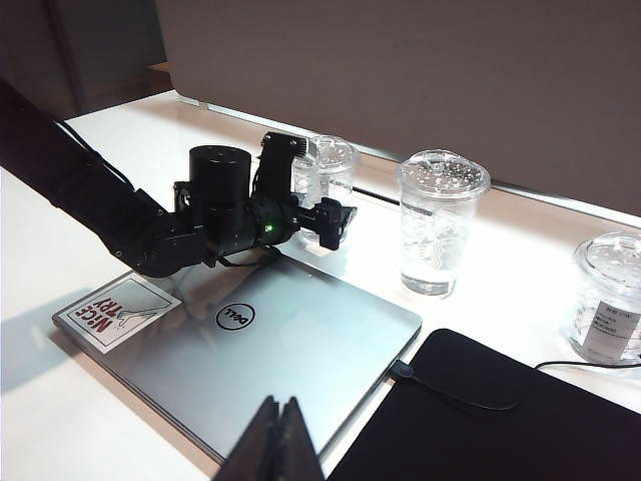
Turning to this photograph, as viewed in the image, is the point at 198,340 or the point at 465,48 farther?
the point at 465,48

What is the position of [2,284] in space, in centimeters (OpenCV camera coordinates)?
(-39.6, 5.5, 55.9)

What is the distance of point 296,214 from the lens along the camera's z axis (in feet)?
1.735

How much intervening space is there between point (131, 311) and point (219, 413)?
0.566ft

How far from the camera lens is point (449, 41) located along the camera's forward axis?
67.1cm

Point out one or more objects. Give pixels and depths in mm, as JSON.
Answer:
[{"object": "coffee cup", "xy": [327, 170], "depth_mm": 552}]

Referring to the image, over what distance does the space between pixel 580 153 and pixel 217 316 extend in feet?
1.750

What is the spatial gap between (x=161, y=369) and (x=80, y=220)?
0.494 ft

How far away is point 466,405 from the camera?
399mm

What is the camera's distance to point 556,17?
57.3 centimetres

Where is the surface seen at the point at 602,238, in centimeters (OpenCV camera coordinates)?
(25.7, 0.0, 42.6)

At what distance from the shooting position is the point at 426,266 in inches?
19.64

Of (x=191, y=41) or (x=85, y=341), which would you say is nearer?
(x=85, y=341)

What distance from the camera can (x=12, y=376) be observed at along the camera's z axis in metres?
0.438

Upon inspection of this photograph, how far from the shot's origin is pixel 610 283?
0.386m

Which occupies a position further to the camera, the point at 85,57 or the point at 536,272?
the point at 85,57

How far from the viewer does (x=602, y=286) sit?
38.9 centimetres

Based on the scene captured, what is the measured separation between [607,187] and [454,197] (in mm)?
337
